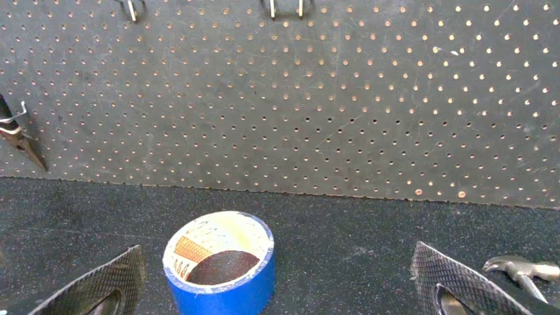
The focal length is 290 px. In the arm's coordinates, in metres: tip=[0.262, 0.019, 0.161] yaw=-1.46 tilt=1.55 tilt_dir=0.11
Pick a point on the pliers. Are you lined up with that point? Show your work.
Pliers: at (17, 133)
Going straight down, the gripper lands: below the picture
Offset right in the picture: about -0.346 m
Offset up in the picture: about 0.263 m
Picture right, in the arm's axes = (cos(yaw), sin(yaw)) = (cos(-1.46), sin(-1.46)) = (0.111, -0.994)
Picture up, in the arm's axes = (-sin(yaw), cos(yaw)) = (0.994, 0.111)
Move = offset right * picture right + offset up * picture up = -0.346 * (0.111, -0.994) + 0.263 * (0.994, 0.111) = (0.223, 0.373) m
Target = tip + move = (0.262, 0.019) + (0.223, 0.373) = (0.485, 0.392) m
Distance to move = sqrt(0.223^2 + 0.373^2) = 0.435 m
Lined up (within 0.02 m)? 0.435 >= 0.02, so no
